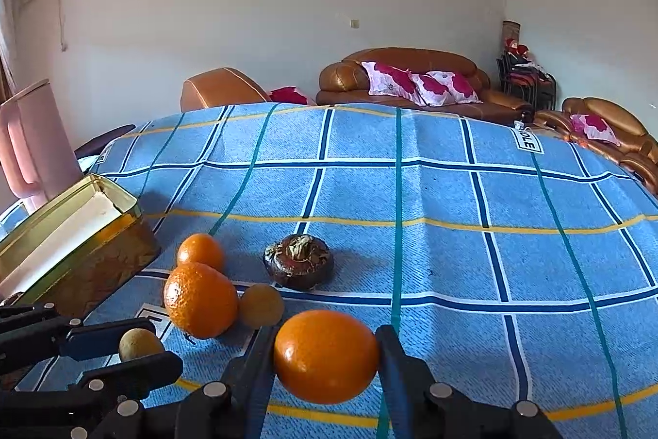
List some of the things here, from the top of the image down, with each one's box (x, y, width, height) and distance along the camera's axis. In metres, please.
brown leather sofa: [316, 47, 218, 78]; 2.124 m
pink and white pillow: [361, 62, 65, 43]; 1.991 m
brown leather sofa: [180, 68, 91, 44]; 1.137 m
pink and white pillow: [426, 71, 56, 33]; 2.229 m
pink and white pillow: [410, 73, 46, 34]; 2.053 m
pink and white pillow: [269, 86, 47, 19]; 1.793 m
black chair: [75, 124, 61, 36]; 1.521 m
dark brown water chestnut: [263, 234, 71, 57]; 0.184 m

